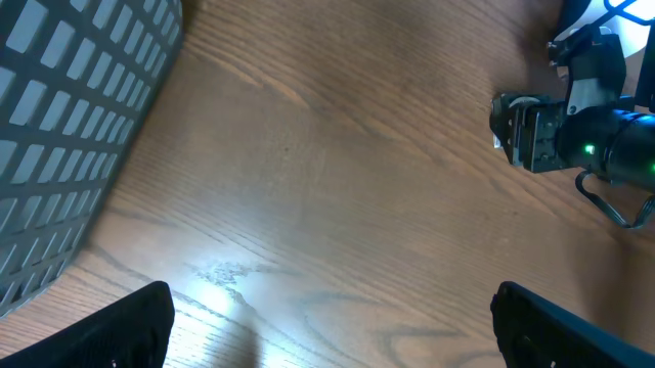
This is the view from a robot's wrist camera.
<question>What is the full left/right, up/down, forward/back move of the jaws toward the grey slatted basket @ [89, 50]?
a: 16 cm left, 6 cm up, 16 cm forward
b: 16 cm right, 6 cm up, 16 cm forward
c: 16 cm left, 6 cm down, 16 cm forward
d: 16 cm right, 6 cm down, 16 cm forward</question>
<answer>a</answer>
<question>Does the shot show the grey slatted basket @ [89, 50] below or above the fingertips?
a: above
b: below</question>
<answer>a</answer>
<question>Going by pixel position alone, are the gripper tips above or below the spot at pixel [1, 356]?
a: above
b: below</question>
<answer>a</answer>
